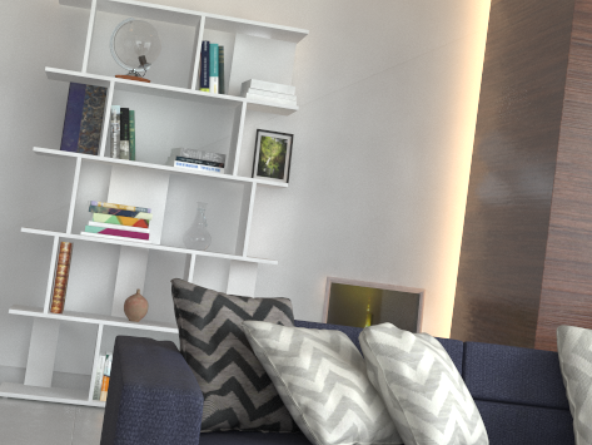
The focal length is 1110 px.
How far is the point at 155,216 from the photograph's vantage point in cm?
524

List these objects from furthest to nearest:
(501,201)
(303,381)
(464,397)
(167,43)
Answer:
(167,43), (501,201), (464,397), (303,381)

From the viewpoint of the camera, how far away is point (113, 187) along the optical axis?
5.20m

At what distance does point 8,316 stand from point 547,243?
2476 millimetres

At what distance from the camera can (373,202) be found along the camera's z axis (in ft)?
17.9

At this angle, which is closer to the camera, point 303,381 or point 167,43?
point 303,381

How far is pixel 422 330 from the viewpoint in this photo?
18.0 ft

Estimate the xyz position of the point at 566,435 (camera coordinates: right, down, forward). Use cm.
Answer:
(81, 63, 332)

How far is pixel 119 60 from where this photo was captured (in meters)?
5.24

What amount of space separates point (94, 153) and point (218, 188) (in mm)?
649

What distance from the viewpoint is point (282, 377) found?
2.86 metres

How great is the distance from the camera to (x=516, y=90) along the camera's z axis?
4.92m

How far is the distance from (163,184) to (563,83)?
1.93m

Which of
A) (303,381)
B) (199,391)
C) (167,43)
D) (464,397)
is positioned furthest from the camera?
(167,43)

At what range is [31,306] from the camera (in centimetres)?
514

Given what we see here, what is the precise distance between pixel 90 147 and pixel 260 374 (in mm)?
2283

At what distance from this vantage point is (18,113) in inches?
203

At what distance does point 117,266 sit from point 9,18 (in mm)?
1267

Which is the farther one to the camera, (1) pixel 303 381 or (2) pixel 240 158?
(2) pixel 240 158

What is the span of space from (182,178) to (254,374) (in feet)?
7.96

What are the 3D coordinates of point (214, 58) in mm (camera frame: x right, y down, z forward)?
(-377, -761, 5098)

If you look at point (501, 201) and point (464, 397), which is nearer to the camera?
point (464, 397)

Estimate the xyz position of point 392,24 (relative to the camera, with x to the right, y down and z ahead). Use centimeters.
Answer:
(48, -99, 547)
